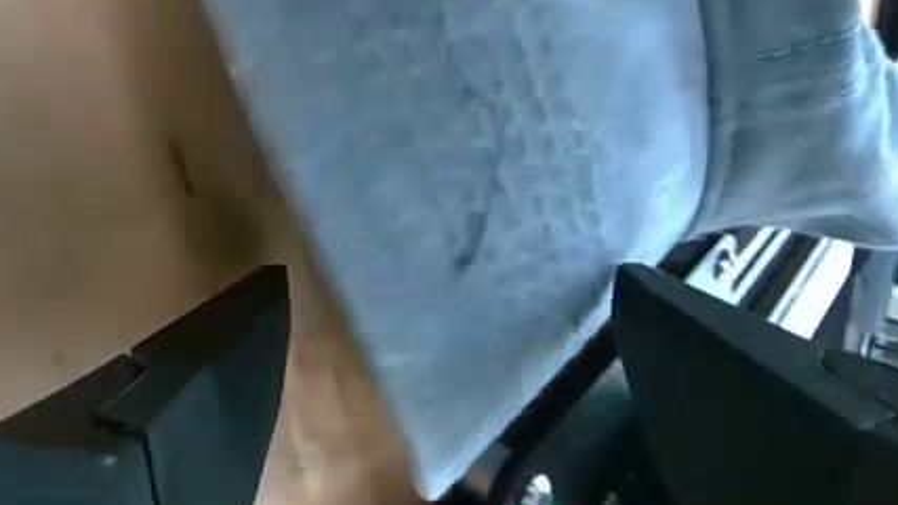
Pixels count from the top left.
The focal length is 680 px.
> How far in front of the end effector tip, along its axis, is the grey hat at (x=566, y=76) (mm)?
about 28mm
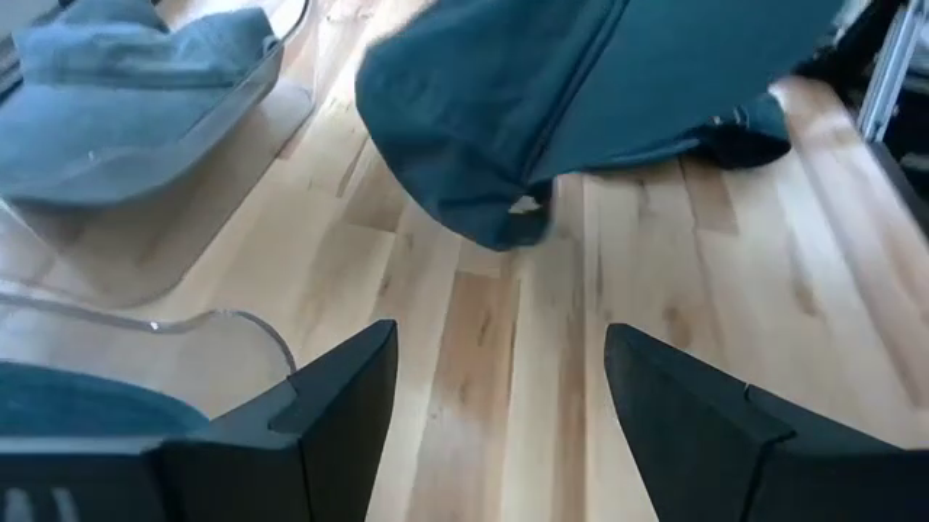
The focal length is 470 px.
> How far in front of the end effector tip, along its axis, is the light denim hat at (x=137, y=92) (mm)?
about 169mm
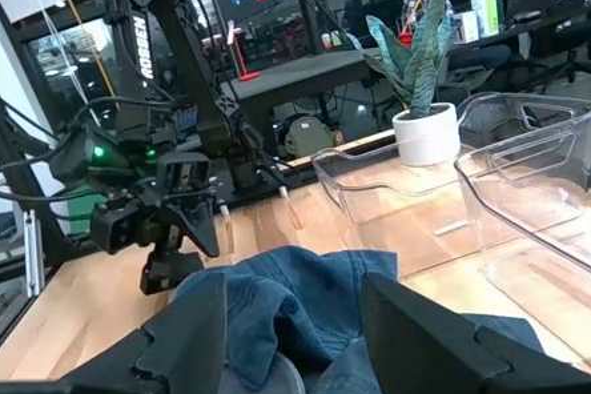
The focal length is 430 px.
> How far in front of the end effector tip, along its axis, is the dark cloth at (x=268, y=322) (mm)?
about 146mm
